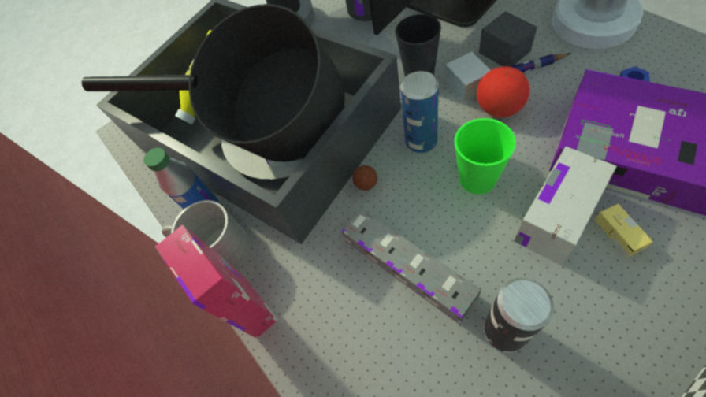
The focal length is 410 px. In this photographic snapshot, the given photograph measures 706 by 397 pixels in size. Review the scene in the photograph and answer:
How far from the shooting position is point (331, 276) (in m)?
0.596

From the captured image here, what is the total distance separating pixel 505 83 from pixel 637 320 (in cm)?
36.7

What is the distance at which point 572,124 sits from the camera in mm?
588

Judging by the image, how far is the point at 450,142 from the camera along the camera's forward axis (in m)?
0.677

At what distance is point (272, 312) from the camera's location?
1.912 ft

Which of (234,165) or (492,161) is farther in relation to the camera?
(234,165)

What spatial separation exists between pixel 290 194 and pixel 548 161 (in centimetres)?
39.5

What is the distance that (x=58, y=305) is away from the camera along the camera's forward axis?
47.7cm

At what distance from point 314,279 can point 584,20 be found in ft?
2.083

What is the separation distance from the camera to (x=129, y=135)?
738 mm

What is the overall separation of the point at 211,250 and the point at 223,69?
297mm

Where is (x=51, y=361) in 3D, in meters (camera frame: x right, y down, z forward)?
(-0.287, 0.156, 0.393)

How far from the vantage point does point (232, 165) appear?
700mm

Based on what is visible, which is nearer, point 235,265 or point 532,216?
point 532,216

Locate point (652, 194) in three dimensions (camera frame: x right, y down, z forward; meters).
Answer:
(0.410, -0.005, 0.566)

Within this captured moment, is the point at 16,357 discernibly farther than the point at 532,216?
No

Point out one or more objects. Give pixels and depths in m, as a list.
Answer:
- pot (254, 83): 0.687 m
- block (507, 39): 0.697 m
- can (420, 110): 0.583 m
- marker (540, 62): 0.711 m

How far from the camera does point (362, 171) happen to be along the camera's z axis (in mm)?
629
